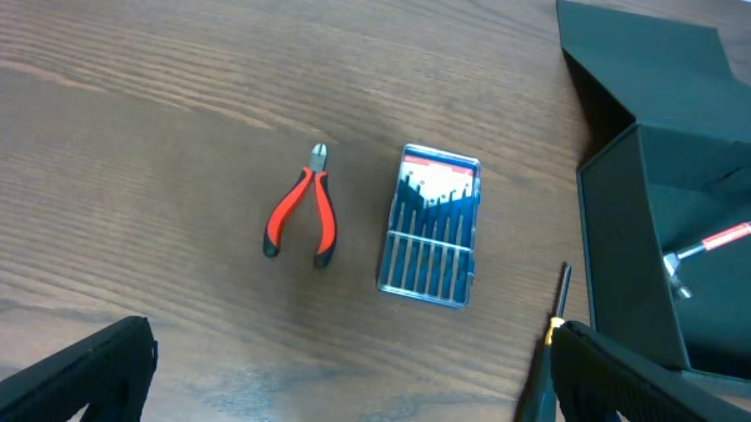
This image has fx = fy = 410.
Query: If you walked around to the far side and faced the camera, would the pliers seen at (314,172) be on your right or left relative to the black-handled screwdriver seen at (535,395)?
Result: Right
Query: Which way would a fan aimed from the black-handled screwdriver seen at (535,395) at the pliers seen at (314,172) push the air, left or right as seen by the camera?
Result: Left
